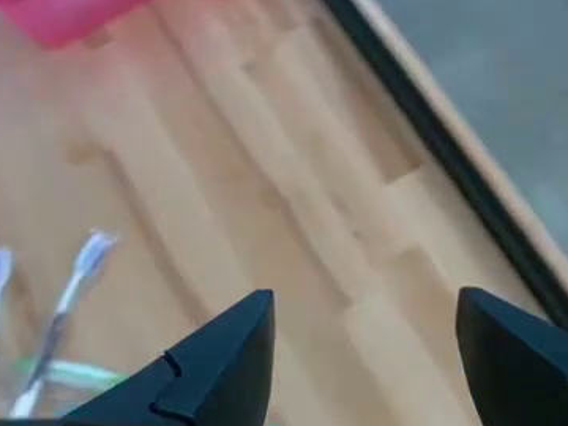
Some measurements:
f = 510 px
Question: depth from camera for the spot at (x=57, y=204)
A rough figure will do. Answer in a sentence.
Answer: Relative to the camera, the spot at (x=57, y=204) sits at a depth of 44 centimetres.

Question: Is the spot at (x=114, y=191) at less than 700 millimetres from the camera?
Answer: Yes.

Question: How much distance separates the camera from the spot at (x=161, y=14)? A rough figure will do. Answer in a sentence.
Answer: The spot at (x=161, y=14) is at a depth of 49 centimetres.

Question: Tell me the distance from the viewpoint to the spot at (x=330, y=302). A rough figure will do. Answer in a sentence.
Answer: Seen from the camera, the spot at (x=330, y=302) lies at a depth of 40 centimetres.

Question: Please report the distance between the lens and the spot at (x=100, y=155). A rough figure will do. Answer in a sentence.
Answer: Seen from the camera, the spot at (x=100, y=155) lies at a depth of 45 centimetres.

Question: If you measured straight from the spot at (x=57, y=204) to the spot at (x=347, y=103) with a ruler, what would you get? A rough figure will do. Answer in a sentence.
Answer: The actual distance between the spot at (x=57, y=204) and the spot at (x=347, y=103) is close to 26 centimetres.

